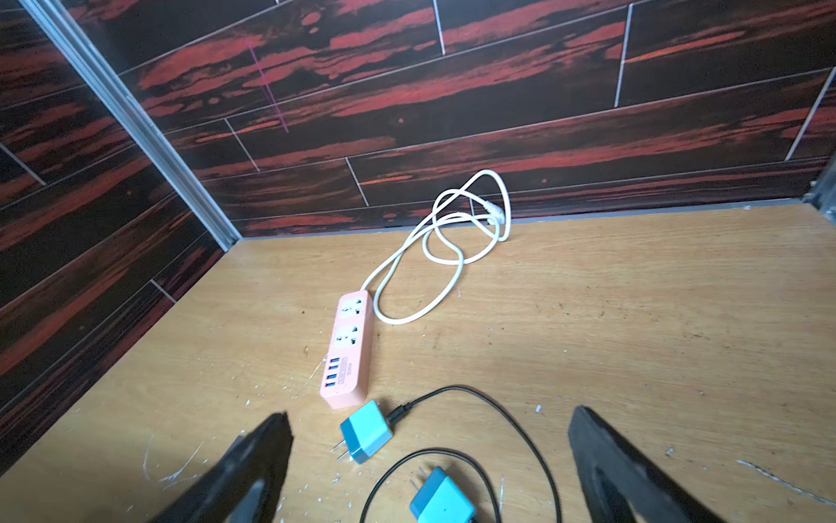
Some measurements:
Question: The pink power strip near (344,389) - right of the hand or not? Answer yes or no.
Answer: no

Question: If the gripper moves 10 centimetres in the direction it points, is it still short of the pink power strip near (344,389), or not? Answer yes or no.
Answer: yes

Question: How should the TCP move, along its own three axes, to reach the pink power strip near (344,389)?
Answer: left 9.7 centimetres, down 20.0 centimetres, forward 18.6 centimetres

